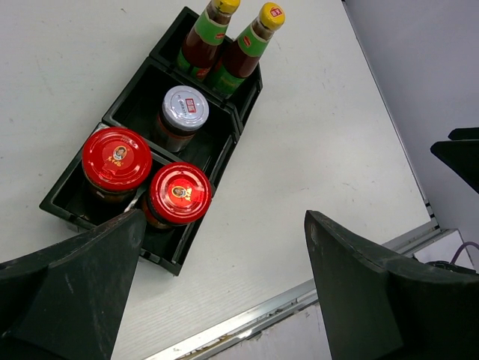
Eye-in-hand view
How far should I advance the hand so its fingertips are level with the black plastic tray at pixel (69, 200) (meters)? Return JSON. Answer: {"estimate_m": 0.135}
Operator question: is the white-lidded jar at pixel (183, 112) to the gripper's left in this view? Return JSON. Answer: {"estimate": true}
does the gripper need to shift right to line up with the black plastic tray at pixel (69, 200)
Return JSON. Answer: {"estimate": false}
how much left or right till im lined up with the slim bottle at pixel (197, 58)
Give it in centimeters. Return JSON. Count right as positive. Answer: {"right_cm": -4.8}
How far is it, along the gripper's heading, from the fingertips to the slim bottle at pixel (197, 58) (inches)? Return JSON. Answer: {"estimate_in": 12.3}
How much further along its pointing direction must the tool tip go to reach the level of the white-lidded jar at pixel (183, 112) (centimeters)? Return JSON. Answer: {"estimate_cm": 22.7}
